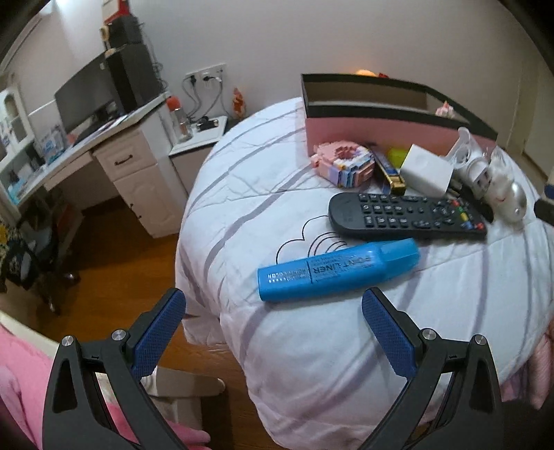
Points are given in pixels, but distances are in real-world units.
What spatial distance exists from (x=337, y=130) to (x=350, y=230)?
12.4cm

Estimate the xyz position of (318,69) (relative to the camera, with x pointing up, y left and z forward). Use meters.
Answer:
(0.991, -0.294, 1.045)

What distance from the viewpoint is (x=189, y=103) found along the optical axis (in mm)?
1112

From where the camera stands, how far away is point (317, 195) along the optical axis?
6.87 inches

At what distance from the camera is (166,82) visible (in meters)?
0.979

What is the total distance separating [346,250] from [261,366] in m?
0.089

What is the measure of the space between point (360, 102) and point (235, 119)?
1.042 m

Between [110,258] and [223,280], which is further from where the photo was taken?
[110,258]

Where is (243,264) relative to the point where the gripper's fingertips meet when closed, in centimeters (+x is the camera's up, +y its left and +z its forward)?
(1.0, 1.8, 1.0)

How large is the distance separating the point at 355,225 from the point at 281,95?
4.364 feet

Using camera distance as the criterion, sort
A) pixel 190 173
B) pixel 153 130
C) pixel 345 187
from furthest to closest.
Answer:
1. pixel 190 173
2. pixel 153 130
3. pixel 345 187

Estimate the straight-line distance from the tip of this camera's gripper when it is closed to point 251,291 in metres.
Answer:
0.013

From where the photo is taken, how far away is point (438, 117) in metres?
0.161

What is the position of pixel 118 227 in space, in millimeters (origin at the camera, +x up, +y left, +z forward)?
(-2, 1189, 1349)

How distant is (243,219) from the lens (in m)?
0.168

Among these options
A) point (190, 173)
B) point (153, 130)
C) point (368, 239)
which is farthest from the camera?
point (190, 173)

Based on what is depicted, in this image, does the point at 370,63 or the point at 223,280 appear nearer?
the point at 223,280

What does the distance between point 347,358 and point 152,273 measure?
3.895 feet

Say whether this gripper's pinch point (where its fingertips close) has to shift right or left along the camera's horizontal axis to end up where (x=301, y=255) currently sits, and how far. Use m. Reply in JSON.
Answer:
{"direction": "right", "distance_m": 0.019}

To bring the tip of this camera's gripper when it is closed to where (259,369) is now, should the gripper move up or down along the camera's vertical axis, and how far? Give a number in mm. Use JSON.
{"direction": "down", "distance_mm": 56}

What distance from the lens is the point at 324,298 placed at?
0.117m

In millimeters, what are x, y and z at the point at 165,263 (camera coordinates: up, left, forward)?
(-199, 589, 1068)

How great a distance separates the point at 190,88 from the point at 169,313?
1.384 metres

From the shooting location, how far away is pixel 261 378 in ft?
0.376

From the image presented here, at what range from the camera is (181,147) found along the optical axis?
1.002 m

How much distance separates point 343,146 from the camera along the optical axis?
0.621ft

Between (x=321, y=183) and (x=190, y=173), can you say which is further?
(x=190, y=173)
